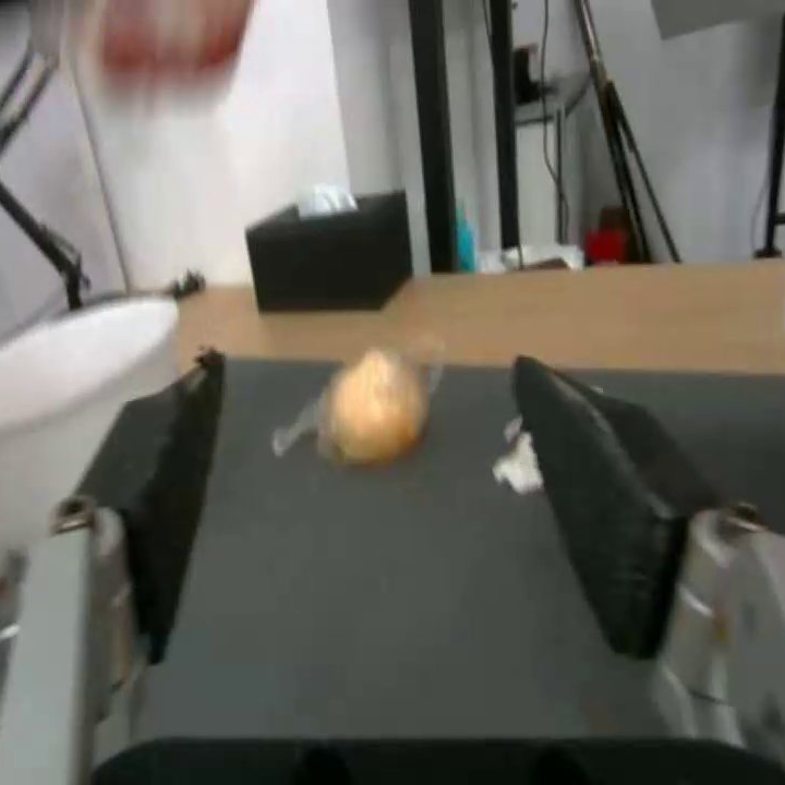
How far back from the lens is the black tissue box?
It's about 69.8 centimetres away.
